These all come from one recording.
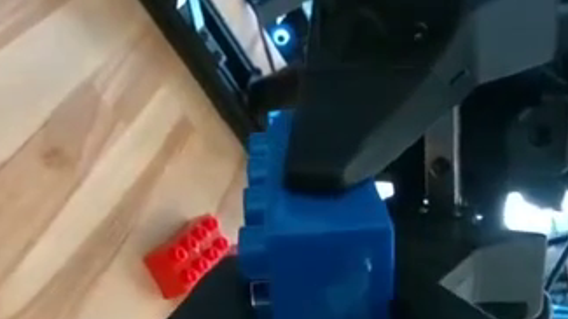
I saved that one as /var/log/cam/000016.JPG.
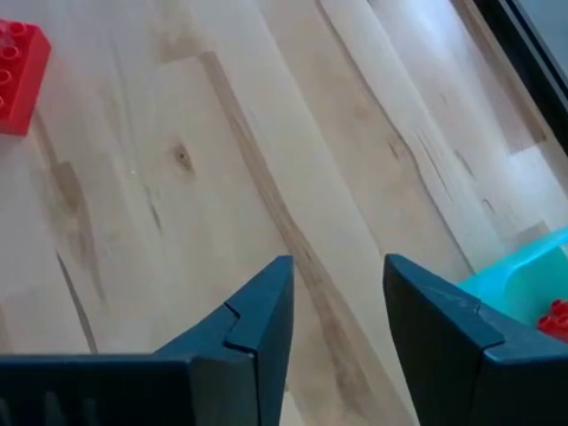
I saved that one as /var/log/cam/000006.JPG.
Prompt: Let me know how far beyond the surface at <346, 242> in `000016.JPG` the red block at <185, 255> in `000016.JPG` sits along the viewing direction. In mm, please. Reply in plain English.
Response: The distance from the camera to the red block at <185, 255> in `000016.JPG` minus the distance to the surface at <346, 242> in `000016.JPG` comes out to 273 millimetres.

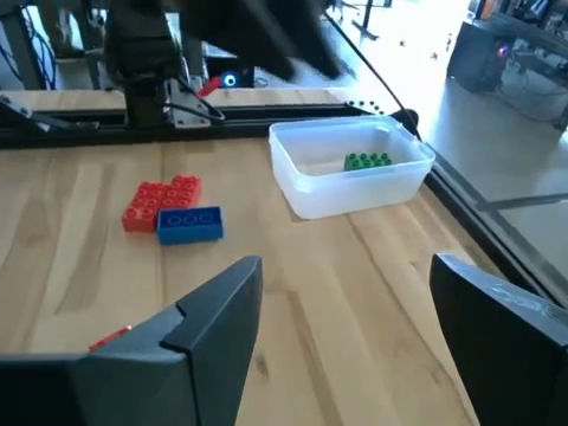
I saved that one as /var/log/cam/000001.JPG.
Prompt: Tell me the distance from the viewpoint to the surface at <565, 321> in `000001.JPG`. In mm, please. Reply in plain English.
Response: The distance from the camera to the surface at <565, 321> in `000001.JPG` is 65 millimetres.

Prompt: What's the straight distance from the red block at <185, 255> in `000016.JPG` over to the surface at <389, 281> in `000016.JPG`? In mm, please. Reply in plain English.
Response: From the red block at <185, 255> in `000016.JPG` to the surface at <389, 281> in `000016.JPG` it is 285 millimetres.

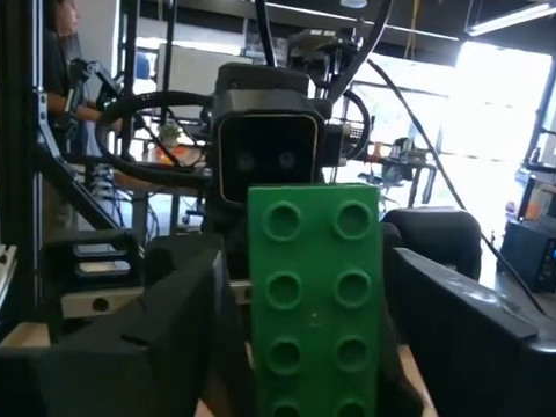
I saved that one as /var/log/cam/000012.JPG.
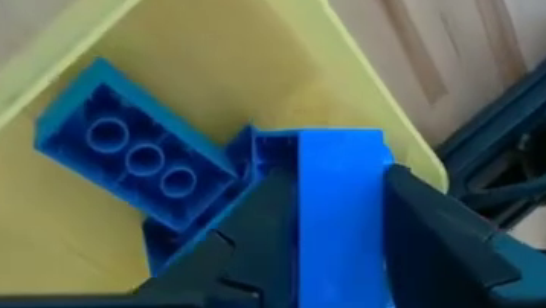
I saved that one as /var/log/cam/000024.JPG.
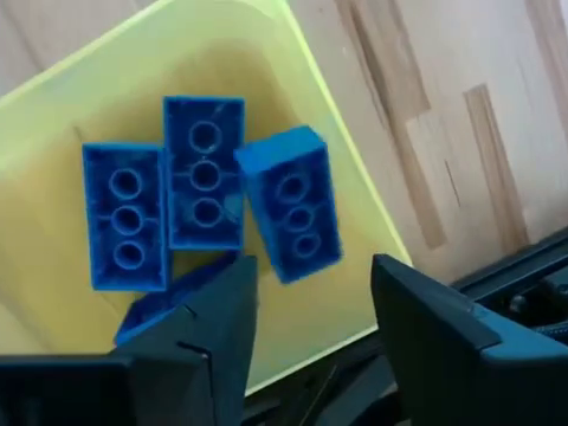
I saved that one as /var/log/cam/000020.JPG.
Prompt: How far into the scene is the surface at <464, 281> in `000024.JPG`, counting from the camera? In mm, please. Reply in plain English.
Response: Relative to the camera, the surface at <464, 281> in `000024.JPG` sits at a depth of 69 millimetres.

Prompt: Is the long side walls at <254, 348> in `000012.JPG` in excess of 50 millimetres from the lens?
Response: yes

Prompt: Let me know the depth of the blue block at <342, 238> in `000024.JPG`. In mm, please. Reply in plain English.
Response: The camera depth at the blue block at <342, 238> in `000024.JPG` is 97 millimetres.

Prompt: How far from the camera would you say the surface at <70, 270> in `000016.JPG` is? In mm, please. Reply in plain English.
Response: In camera coordinates, the surface at <70, 270> in `000016.JPG` has a depth of 303 millimetres.

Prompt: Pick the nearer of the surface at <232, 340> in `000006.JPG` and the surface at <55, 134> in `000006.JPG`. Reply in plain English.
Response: Of the two, the surface at <232, 340> in `000006.JPG` and the surface at <55, 134> in `000006.JPG`, the one nearest the camera is the surface at <232, 340> in `000006.JPG`.

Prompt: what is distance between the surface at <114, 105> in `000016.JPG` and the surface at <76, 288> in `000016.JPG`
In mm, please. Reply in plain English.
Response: The 3D distance between the surface at <114, 105> in `000016.JPG` and the surface at <76, 288> in `000016.JPG` comes to 134 millimetres.

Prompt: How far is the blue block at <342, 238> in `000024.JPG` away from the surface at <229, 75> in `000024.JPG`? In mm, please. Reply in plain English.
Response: Measured point to point, the blue block at <342, 238> in `000024.JPG` and the surface at <229, 75> in `000024.JPG` are 113 millimetres apart.

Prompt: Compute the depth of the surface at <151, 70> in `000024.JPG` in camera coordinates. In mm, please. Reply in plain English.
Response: The surface at <151, 70> in `000024.JPG` lies at roughly 184 millimetres from the camera.

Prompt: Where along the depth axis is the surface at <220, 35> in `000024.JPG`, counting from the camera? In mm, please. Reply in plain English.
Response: The camera depth at the surface at <220, 35> in `000024.JPG` is 185 millimetres.

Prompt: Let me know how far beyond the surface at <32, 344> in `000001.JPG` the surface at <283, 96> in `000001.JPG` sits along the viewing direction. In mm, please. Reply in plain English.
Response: The depth of the surface at <283, 96> in `000001.JPG` exceeds that of the surface at <32, 344> in `000001.JPG` by 374 millimetres.

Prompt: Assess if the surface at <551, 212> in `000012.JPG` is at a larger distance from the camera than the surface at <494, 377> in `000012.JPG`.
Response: yes

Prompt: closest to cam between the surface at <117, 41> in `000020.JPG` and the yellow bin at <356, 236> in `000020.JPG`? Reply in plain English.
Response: Looking at the surface at <117, 41> in `000020.JPG` and the yellow bin at <356, 236> in `000020.JPG`, what sits nearer the lens is the surface at <117, 41> in `000020.JPG`.

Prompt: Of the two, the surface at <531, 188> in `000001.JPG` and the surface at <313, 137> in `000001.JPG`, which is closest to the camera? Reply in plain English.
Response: Of the surface at <531, 188> in `000001.JPG` and the surface at <313, 137> in `000001.JPG`, the camera is closer to the surface at <313, 137> in `000001.JPG`.

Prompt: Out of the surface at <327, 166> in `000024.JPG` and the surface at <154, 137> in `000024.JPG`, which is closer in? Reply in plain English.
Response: The nearer to the camera, of the surface at <327, 166> in `000024.JPG` and the surface at <154, 137> in `000024.JPG`, is the surface at <327, 166> in `000024.JPG`.

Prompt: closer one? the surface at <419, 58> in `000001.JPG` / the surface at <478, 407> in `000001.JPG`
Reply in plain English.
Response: From the camera's viewpoint, the closer of the surface at <419, 58> in `000001.JPG` and the surface at <478, 407> in `000001.JPG` is the surface at <478, 407> in `000001.JPG`.

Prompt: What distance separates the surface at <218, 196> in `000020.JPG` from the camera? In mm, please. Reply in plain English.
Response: The picture puts the surface at <218, 196> in `000020.JPG` at a depth of 145 millimetres.

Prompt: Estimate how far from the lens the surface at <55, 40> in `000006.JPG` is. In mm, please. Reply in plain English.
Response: The camera is separated from the surface at <55, 40> in `000006.JPG` by 251 millimetres.

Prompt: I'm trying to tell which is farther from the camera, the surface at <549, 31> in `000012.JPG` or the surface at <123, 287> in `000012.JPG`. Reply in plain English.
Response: Between the surface at <549, 31> in `000012.JPG` and the surface at <123, 287> in `000012.JPG`, the greater distance from the camera belongs to the surface at <549, 31> in `000012.JPG`.

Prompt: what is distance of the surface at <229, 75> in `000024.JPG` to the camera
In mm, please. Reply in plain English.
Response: The distance between the lens and the surface at <229, 75> in `000024.JPG` is 195 millimetres.

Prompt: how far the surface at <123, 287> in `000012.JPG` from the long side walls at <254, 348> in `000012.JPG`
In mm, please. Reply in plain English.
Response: The surface at <123, 287> in `000012.JPG` and the long side walls at <254, 348> in `000012.JPG` sit about 84 millimetres from each other.

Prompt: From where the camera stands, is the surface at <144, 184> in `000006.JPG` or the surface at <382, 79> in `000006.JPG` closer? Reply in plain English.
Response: Between the surface at <144, 184> in `000006.JPG` and the surface at <382, 79> in `000006.JPG`, the one closer to the camera is the surface at <144, 184> in `000006.JPG`.

